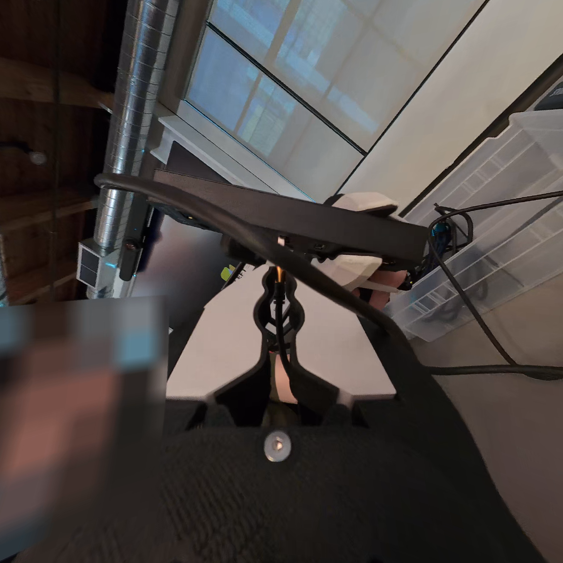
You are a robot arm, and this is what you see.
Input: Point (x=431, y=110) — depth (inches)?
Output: 85.6in
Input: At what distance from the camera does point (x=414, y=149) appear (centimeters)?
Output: 235.0cm
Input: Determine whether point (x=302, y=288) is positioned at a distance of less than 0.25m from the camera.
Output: yes
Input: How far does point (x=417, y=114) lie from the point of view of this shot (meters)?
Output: 2.220m
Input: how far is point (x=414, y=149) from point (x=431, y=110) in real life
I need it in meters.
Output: 0.322m
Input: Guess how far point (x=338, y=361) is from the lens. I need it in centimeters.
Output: 7.3cm
